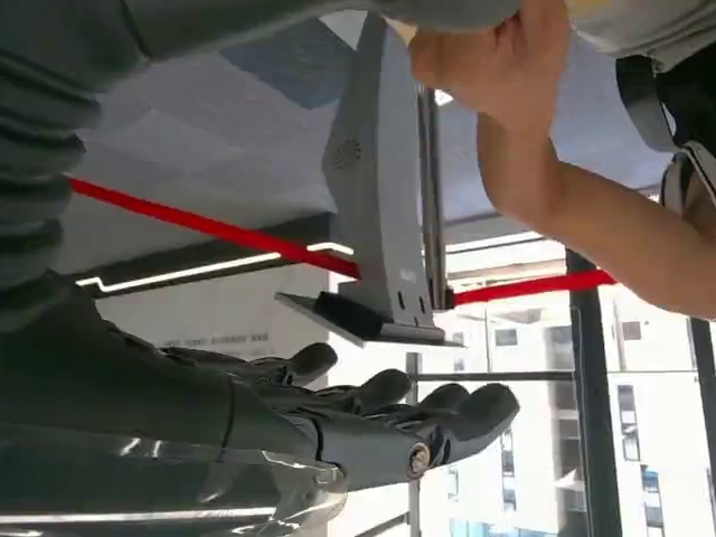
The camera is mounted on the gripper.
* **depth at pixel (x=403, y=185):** 1.38 meters
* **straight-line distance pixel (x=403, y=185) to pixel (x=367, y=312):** 0.40 meters
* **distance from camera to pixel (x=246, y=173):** 2.78 meters
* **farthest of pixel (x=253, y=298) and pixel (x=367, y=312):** pixel (x=253, y=298)
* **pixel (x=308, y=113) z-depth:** 2.12 meters
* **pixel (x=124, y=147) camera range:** 2.46 meters
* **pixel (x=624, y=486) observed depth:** 2.81 meters
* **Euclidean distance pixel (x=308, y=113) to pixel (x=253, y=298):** 1.92 meters
